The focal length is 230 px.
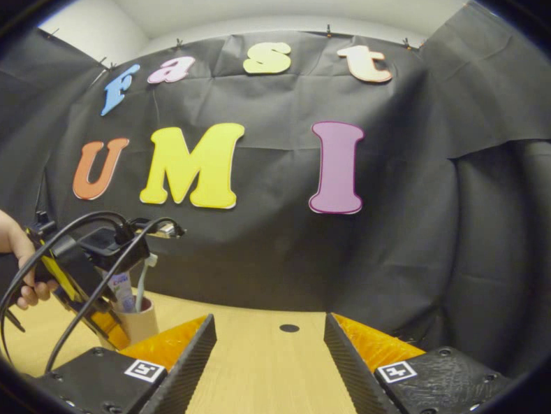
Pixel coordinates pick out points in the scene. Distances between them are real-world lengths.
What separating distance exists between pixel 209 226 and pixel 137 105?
751 mm

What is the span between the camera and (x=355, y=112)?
0.641 metres

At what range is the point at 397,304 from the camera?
1.860 ft

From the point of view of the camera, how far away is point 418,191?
0.591m

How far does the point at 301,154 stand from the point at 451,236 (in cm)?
55.7

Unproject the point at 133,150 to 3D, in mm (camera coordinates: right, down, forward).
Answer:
(-567, -264, 744)

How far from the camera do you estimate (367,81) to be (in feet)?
2.119

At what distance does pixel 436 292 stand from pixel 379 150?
54.7cm

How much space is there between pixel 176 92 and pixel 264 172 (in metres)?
0.596

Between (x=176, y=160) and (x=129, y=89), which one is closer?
(x=176, y=160)

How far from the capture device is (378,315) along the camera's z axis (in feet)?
1.919

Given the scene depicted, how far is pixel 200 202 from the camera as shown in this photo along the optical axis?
67.6cm

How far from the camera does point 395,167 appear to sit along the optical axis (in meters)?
0.617

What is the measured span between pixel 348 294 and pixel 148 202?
2.518ft

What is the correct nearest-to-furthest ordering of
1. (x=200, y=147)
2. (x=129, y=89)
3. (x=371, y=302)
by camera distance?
(x=371, y=302)
(x=200, y=147)
(x=129, y=89)

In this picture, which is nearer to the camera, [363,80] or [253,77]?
[363,80]

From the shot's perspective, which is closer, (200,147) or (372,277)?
(372,277)

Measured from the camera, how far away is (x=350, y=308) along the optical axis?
633 mm

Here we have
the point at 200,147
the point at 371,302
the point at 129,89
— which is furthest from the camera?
the point at 129,89

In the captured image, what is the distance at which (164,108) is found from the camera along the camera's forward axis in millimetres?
764

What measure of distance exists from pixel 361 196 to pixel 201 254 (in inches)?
20.48

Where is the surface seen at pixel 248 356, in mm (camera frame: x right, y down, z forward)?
(-57, 366, 382)

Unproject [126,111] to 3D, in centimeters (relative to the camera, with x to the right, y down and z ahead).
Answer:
(-69.4, -52.0, 78.9)
